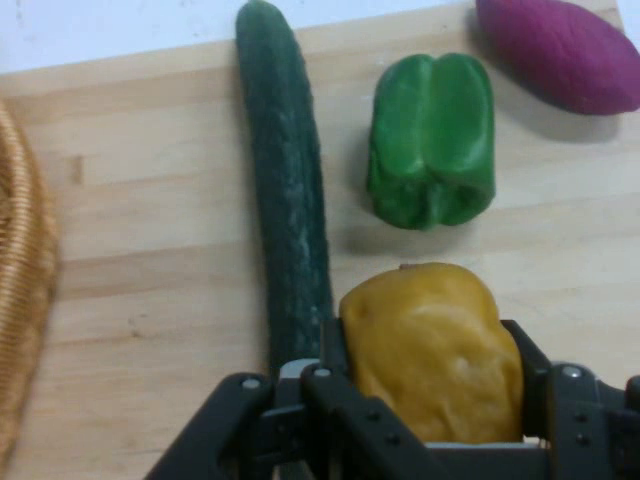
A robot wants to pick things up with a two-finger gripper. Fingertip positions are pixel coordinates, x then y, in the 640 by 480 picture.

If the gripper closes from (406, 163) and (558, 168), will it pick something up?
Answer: No

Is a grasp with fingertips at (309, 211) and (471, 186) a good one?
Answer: No

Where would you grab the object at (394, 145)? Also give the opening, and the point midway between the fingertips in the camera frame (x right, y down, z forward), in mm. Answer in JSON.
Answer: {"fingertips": [[352, 143], [510, 150]], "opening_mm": 81, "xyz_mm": [57, -48, 316]}

